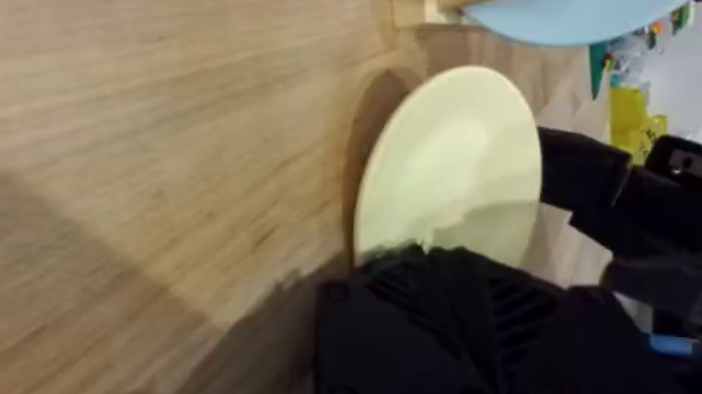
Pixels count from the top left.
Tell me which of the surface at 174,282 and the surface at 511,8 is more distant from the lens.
the surface at 511,8
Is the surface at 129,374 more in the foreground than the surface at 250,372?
yes
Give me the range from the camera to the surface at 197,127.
0.127 m
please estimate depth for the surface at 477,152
0.213 m
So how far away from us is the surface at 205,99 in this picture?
0.129 m
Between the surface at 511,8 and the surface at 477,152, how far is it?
0.058 m
